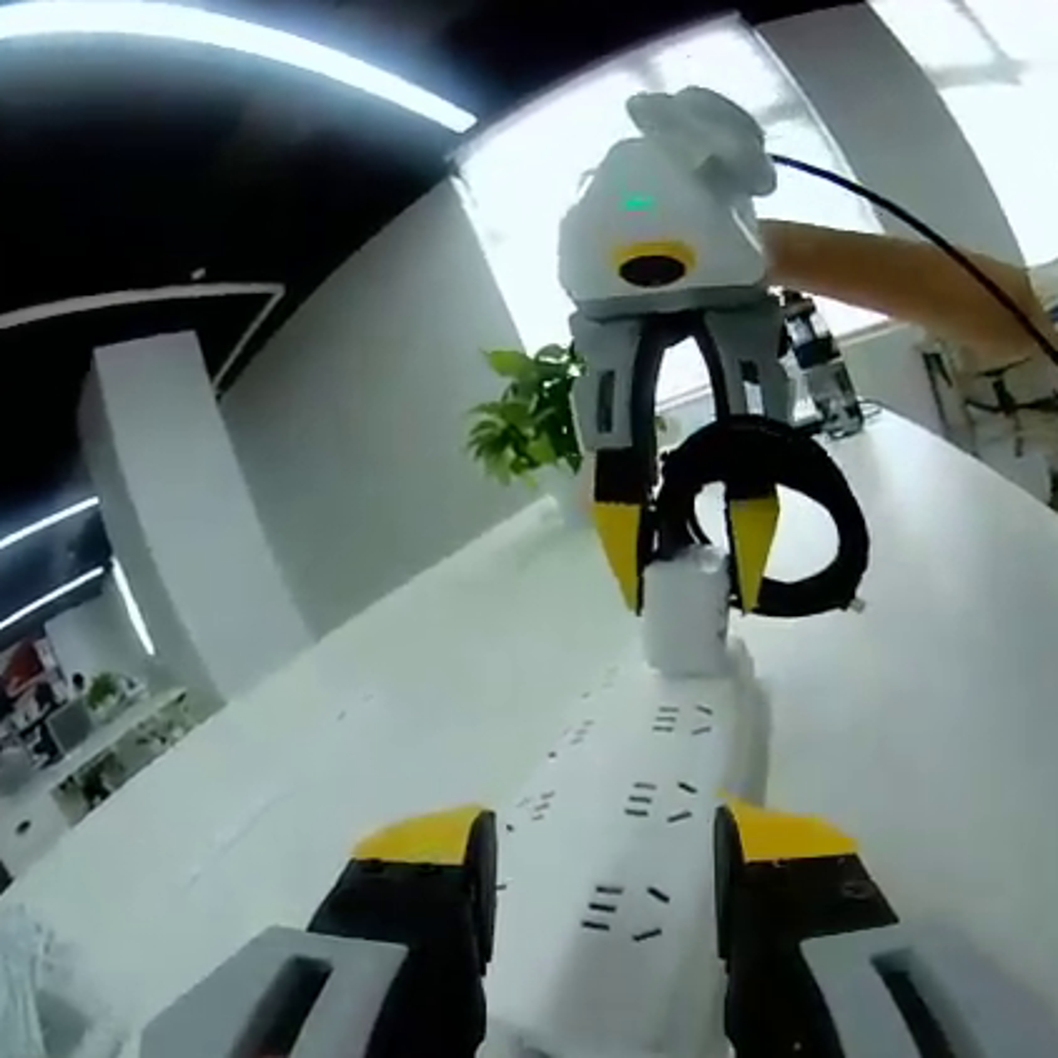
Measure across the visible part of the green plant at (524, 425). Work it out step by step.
Actual size ≈ 23.8 cm
Edges: (523, 478), (526, 355)
Apparent size = √((526 - 523)² + (478 - 355)²) = 123 px
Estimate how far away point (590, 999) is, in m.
0.103
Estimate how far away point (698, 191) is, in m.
0.141
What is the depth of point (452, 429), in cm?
249.0
